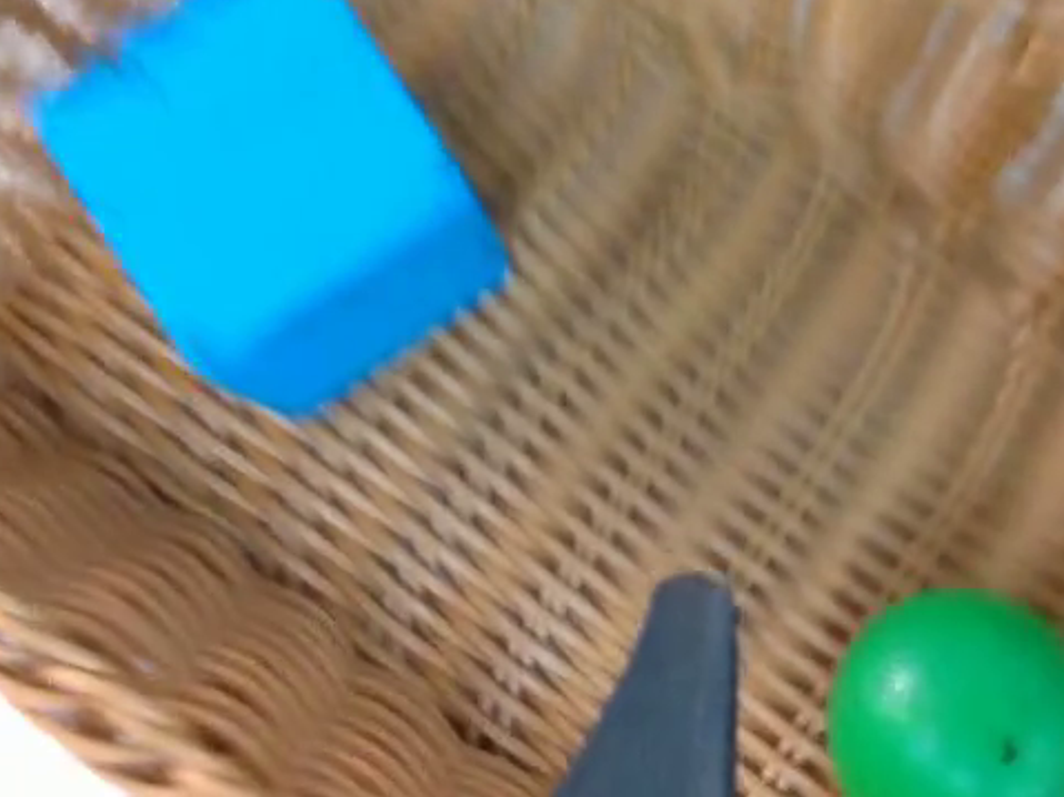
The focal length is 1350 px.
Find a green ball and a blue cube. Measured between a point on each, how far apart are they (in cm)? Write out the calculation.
Green ball: pixel (962, 702), depth ≈ 21.9 cm
Blue cube: pixel (269, 172), depth ≈ 21.3 cm
Difference across the image ≈ 13.9 cm
Depth difference = 21.9 - 21.3 = 0.6 cm
Total distance = √(difference across the image² + depth difference²) = √(13.9² + 0.6²) = 13.9 cm
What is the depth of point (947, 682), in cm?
22.0
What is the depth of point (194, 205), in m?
0.212
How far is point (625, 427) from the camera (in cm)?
26.2
